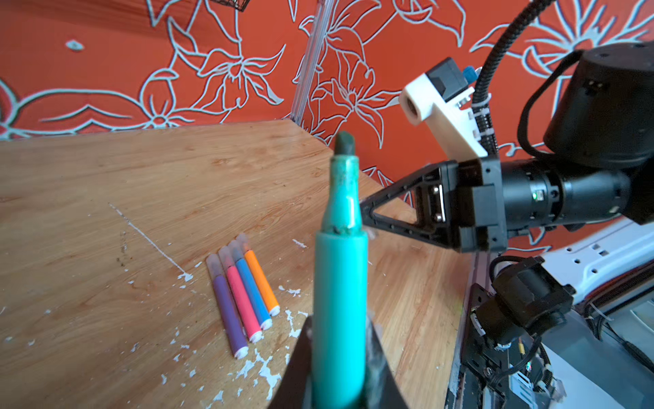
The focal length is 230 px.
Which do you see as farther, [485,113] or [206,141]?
[206,141]

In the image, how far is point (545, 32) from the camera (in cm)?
48.4

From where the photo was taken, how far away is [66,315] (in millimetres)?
233

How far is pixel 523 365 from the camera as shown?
13.09 inches

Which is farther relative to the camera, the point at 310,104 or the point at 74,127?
the point at 310,104

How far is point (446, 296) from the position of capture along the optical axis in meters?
0.446

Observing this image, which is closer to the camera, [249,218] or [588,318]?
[249,218]

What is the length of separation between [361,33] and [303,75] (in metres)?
0.235

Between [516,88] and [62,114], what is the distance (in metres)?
0.934

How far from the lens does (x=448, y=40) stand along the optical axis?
58.0cm

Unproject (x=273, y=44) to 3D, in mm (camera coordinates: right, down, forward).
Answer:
(-173, -416, 670)

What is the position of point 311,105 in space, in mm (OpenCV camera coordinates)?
(-78, -321, 863)

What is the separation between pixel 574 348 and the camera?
0.466 m

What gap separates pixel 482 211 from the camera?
159 mm

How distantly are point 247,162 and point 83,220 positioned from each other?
0.949 ft

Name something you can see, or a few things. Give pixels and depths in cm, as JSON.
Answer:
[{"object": "green pen", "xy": [340, 283], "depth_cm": 5.7}]

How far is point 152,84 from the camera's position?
49.5 centimetres

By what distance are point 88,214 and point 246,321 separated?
0.869 ft
